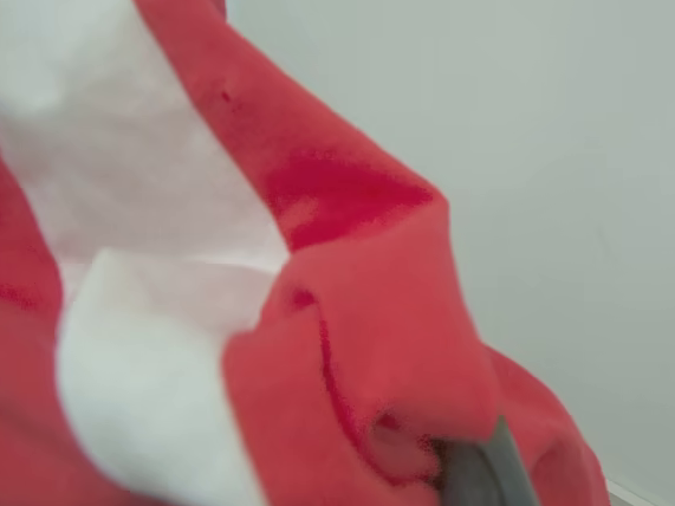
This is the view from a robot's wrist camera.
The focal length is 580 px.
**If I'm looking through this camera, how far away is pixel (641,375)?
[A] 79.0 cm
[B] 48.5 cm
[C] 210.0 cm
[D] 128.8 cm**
[B] 48.5 cm

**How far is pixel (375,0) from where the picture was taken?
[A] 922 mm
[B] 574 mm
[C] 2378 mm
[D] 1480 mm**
[B] 574 mm

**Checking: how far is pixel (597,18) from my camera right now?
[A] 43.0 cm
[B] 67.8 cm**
[A] 43.0 cm

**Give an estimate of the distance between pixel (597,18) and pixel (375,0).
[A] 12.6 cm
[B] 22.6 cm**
[B] 22.6 cm

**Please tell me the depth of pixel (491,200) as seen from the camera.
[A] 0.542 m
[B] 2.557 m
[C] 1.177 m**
[A] 0.542 m

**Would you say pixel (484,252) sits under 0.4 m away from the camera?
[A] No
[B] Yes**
[A] No

